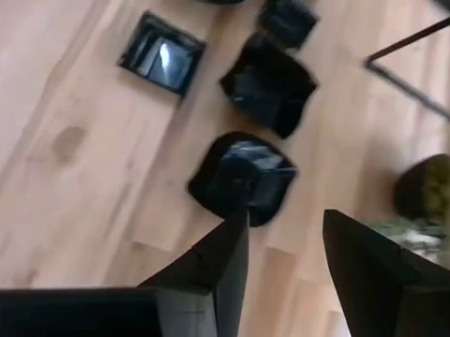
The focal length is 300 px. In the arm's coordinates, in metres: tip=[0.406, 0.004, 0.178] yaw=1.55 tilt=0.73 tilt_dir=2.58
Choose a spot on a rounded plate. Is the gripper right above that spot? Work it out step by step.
Rounded plate: at (242, 176)
Going straight down, the gripper lands at: (186, 235)
Offset right in the image ≈ 0.042 m
Offset up in the image ≈ 0.053 m
Image right, in the arm's axes = (cos(yaw), sin(yaw)) = (cos(1.55), sin(1.55)) = (0.021, 1.000)
Image up, in the arm's axes = (-sin(yaw), cos(yaw)) = (-1.000, 0.021)
Move = offset right × image right + offset up × image up = 0.042 × (0.021, 1.000) + 0.053 × (-1.000, 0.021) = (-0.052, 0.043) m
Goal = tip + move = (0.406, 0.004) + (-0.052, 0.043) = (0.354, 0.047) m
Length of the move = √((-0.052)² + 0.043²) = 0.067 m
Lined up (within 0.02 m)? 0.067 ≥ 0.02, so no
